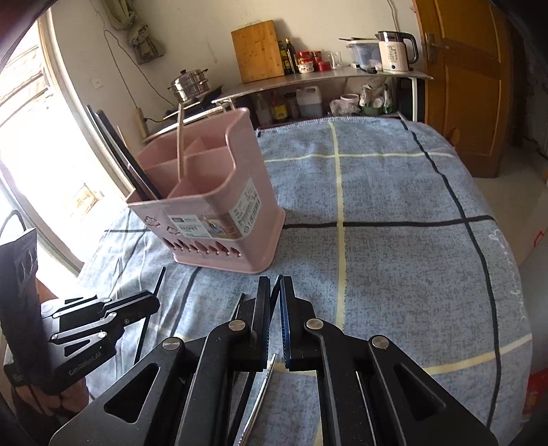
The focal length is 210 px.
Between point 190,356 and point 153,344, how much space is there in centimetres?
18.0

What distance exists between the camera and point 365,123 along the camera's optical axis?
1.210 feet

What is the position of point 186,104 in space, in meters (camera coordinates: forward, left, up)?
(1.044, 0.528, 0.766)

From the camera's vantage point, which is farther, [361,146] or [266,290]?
[361,146]

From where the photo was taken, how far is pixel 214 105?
1031 mm

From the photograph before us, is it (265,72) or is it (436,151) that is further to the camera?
(265,72)

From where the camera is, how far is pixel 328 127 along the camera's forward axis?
0.391m

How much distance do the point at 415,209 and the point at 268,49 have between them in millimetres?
1395

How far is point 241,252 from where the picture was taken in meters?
0.202

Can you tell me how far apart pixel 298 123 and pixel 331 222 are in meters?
0.312

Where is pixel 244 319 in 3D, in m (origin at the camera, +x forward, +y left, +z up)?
(0.085, 0.012, -0.038)

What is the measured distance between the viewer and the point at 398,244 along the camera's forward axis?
0.187m

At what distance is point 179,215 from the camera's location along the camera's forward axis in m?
0.176

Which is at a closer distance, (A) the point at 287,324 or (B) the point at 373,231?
(A) the point at 287,324

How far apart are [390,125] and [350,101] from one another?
994 mm

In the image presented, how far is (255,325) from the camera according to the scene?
0.261 ft

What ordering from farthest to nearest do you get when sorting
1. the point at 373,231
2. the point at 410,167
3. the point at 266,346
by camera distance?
the point at 410,167 > the point at 373,231 > the point at 266,346

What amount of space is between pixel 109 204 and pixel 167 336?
3.302 meters

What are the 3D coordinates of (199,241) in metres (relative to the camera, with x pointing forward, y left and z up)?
(0.207, 0.075, -0.011)

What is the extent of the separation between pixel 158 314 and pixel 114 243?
24.8 cm

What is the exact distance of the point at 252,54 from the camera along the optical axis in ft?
3.379

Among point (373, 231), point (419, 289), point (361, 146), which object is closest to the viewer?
point (419, 289)

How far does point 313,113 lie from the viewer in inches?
48.32
